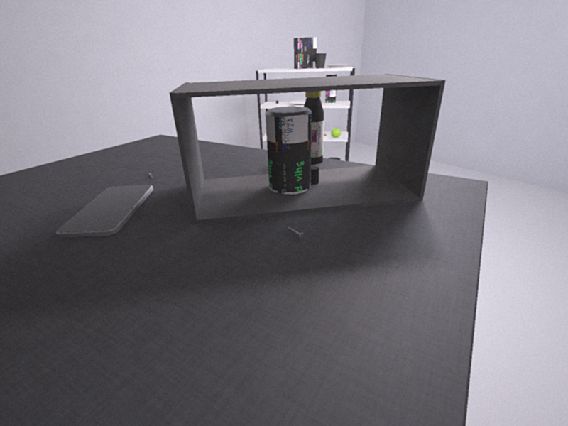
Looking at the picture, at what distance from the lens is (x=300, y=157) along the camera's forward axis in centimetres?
44.7

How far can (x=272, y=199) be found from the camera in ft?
1.517

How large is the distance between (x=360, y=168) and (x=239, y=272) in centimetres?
34.8

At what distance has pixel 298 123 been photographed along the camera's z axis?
42.4 centimetres

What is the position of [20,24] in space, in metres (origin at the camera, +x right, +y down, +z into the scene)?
(-1.731, -1.240, 2.048)

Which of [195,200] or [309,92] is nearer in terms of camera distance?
[195,200]

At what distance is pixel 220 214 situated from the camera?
42.4 cm

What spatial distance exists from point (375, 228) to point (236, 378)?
0.249 meters

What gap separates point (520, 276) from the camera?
1.713 meters

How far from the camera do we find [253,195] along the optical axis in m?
0.479

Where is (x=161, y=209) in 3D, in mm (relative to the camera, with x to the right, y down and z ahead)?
(-179, -5, 456)

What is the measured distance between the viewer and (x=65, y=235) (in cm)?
38.8

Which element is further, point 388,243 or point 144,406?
point 388,243

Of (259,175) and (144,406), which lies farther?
(259,175)

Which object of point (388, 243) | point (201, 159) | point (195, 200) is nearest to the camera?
point (388, 243)

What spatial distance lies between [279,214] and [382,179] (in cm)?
20.3

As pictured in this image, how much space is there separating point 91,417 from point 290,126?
358 millimetres

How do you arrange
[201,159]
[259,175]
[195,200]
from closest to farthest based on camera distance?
[195,200]
[259,175]
[201,159]

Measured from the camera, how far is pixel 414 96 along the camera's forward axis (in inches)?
17.42

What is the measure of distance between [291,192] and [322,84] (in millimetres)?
158

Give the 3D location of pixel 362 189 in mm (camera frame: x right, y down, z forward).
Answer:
(122, -36, 486)

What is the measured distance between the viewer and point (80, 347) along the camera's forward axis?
24.1 centimetres

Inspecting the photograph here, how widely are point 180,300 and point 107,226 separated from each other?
0.609ft
